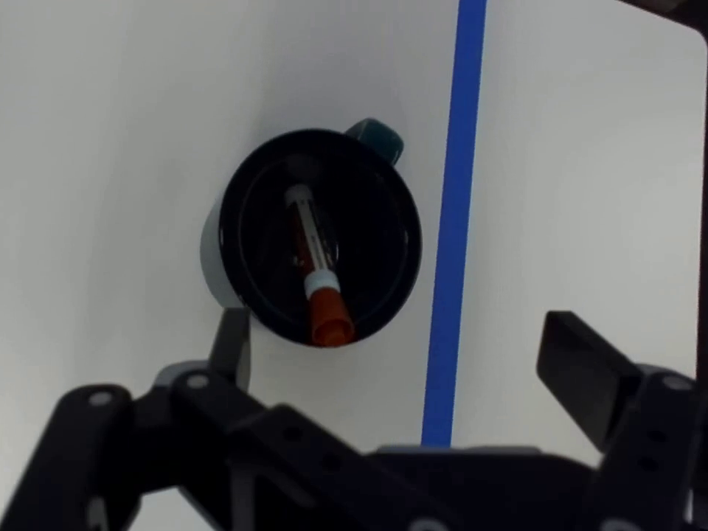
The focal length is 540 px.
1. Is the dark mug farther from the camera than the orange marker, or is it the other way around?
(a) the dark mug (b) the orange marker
(a) the dark mug
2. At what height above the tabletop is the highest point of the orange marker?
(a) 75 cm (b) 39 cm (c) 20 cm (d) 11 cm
(d) 11 cm
